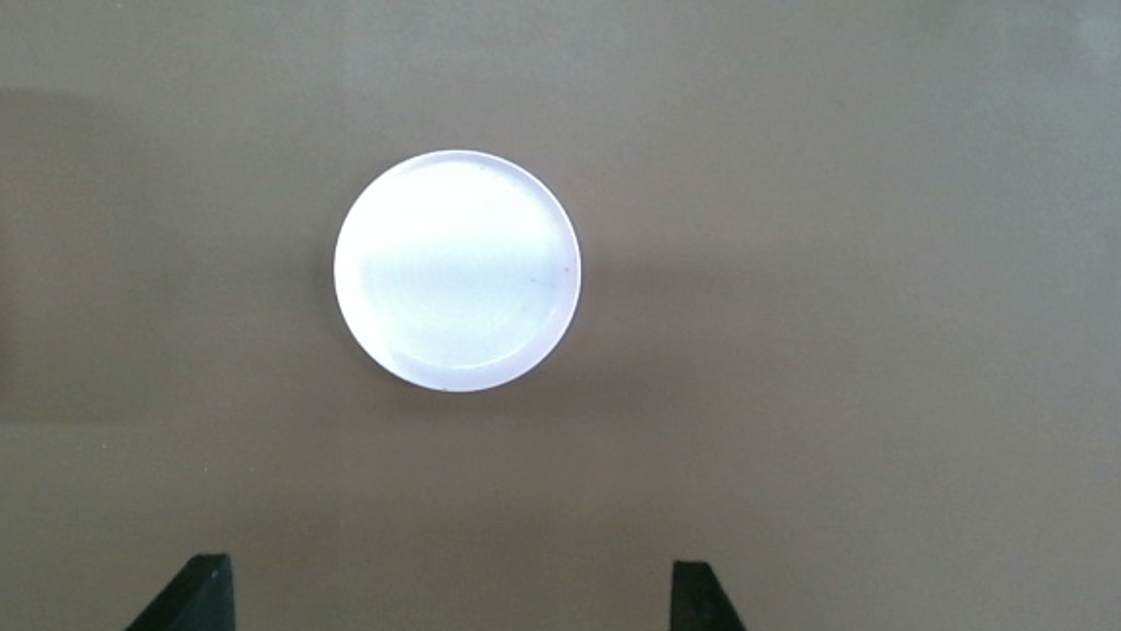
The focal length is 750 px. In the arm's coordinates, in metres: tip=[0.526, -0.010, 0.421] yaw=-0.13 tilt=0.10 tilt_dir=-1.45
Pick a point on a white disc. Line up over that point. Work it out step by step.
White disc: pixel (458, 255)
Going straight down, the gripper lands at: (475, 269)
Error right in the picture ~ -0.013 m
Error up in the picture ~ 0.011 m
Picture right, in the arm's axes = (cos(yaw), sin(yaw)) = (cos(-0.13), sin(-0.13)) = (0.992, -0.130)
Picture up, in the arm's axes = (-sin(yaw), cos(yaw)) = (0.130, 0.992)
Move = error right * picture right + error up * picture up = -0.013 * (0.992, -0.130) + 0.011 * (0.130, 0.992) = (-0.011, 0.013) m
New position = tip + move = (0.526, -0.010) + (-0.011, 0.013) = (0.515, 0.003) m
Length of the move = sqrt((-0.011)**2 + 0.013**2) = 0.017 m
Lined up before the move (within 0.02 m)? 0.017 < 0.02, so yes
